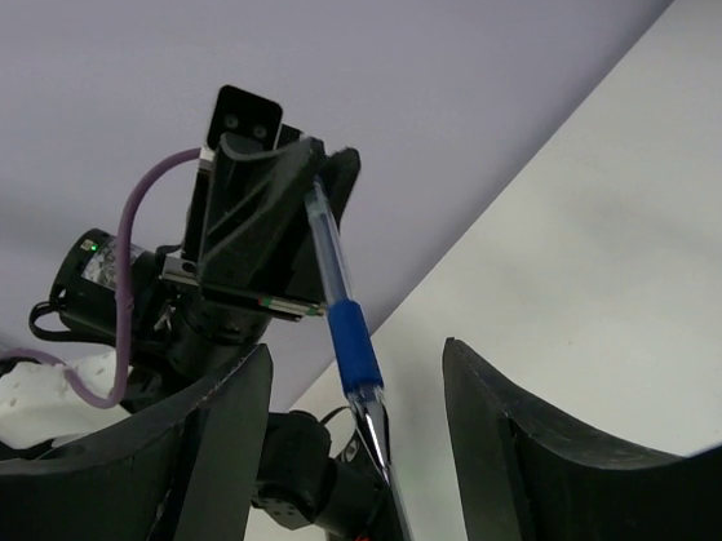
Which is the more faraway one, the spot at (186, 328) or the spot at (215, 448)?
It's the spot at (186, 328).

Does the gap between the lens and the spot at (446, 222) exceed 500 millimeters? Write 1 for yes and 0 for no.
1

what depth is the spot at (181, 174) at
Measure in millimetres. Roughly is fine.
Close to 628 millimeters.

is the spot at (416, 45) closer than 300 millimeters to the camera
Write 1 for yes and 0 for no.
0

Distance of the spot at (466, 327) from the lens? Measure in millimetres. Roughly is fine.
Roughly 555 millimeters from the viewpoint.

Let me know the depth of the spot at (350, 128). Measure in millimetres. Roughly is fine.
Somewhere near 639 millimeters.

